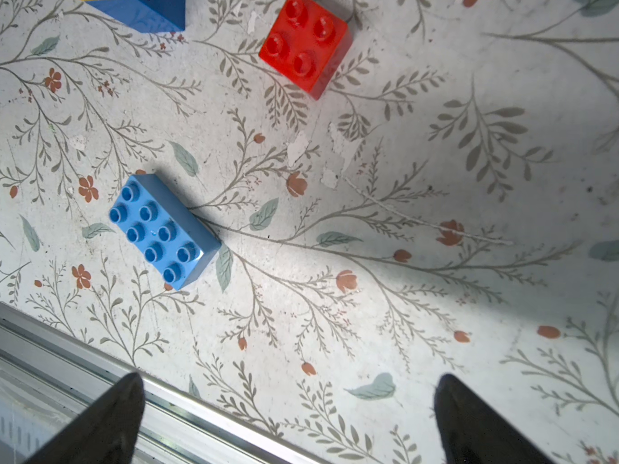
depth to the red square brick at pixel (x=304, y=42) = 13.7 cm
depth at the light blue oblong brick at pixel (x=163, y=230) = 17.0 cm
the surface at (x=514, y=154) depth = 14.1 cm
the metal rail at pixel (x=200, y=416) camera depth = 21.3 cm
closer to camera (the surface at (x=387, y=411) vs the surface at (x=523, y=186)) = The surface at (x=523, y=186)
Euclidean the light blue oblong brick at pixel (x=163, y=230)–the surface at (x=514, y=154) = 18.2 cm
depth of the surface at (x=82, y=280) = 22.1 cm
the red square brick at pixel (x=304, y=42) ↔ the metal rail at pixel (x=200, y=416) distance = 22.8 cm
